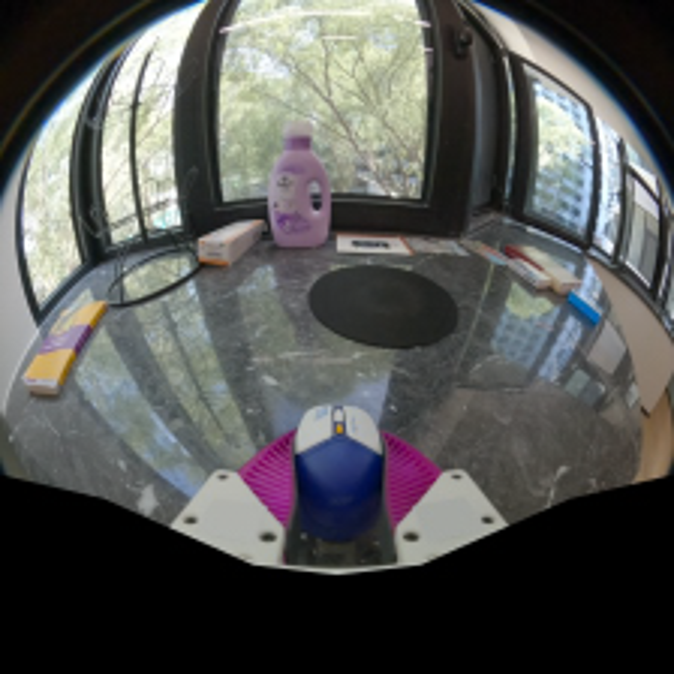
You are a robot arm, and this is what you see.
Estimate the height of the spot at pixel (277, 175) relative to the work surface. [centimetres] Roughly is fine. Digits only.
16
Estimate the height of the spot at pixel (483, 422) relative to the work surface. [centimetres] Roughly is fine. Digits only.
0
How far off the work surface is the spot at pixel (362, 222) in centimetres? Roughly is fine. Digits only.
3
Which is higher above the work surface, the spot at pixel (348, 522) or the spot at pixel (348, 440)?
spot at pixel (348, 440)
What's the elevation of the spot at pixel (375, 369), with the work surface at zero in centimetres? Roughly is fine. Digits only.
0
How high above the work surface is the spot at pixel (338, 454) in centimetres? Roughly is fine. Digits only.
7
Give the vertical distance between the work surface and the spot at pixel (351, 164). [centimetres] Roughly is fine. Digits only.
17
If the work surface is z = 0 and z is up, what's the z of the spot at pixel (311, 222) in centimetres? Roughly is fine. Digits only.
6
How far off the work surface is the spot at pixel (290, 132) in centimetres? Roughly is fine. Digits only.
25
